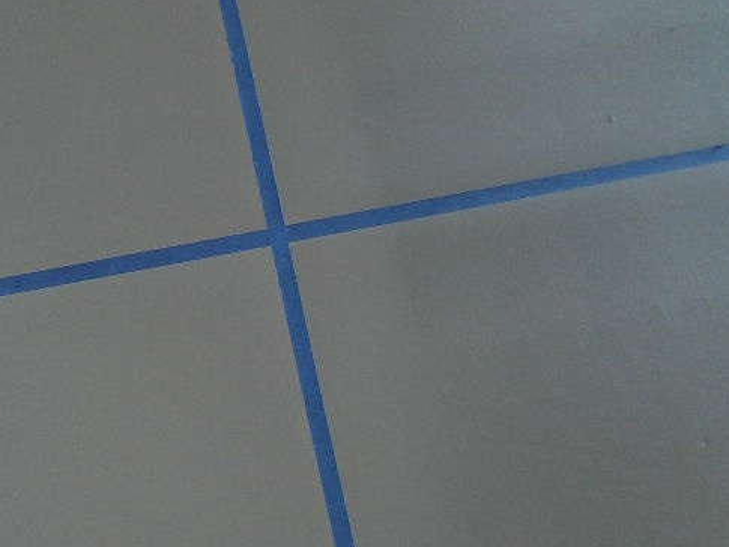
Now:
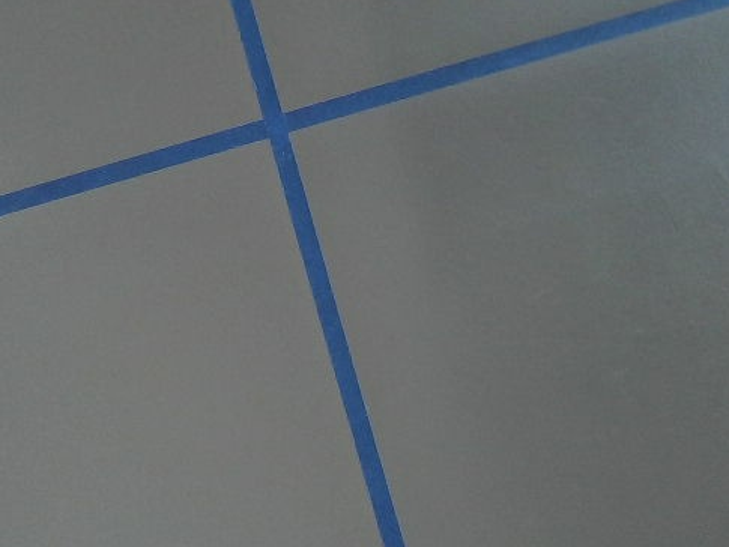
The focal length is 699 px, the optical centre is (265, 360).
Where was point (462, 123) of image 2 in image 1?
[442, 248]
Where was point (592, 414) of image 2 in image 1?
[549, 517]
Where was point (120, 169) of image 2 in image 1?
[133, 260]
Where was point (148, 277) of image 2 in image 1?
[149, 361]
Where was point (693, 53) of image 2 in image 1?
[639, 207]
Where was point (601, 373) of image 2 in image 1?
[558, 480]
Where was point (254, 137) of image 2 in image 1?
[258, 243]
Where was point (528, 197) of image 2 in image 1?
[497, 317]
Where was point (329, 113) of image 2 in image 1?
[326, 229]
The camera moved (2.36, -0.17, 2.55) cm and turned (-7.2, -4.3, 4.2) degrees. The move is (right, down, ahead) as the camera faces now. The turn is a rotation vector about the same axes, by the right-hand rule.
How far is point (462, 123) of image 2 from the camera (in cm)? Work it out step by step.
Match in image 1: (442, 248)
Lens distortion: small
Without the rotation = (442, 248) rotated by (7.2, 4.3, -4.2) degrees = (493, 136)
Parallax in x = 493 − 462 = 31 px
Pixels from centre = 493 − 265 = 228 px
Depth = (focal length × move right − pixels from centre × move ahead) / parallax = (699 × 2.36 − 228 × 2.55) / 31 = (1649.64 − 581.4) / 31 = 1068.24 / 31 = 34.5 cm
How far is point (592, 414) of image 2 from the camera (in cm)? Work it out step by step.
Match in image 1: (549, 517)
Lens distortion: small
Without the rotation = (549, 517) rotated by (7.2, 4.3, -4.2) degrees = (614, 407)
Parallax in x = 614 − 592 = 22 px
Pixels from centre = 614 − 265 = 349 px
Depth = (focal length × move right − pixels from centre × move ahead) / parallax = (699 × 2.36 − 349 × 2.55) / 22 = (1649.64 − 889.95) / 22 = 759.69 / 22 = 34.5 cm
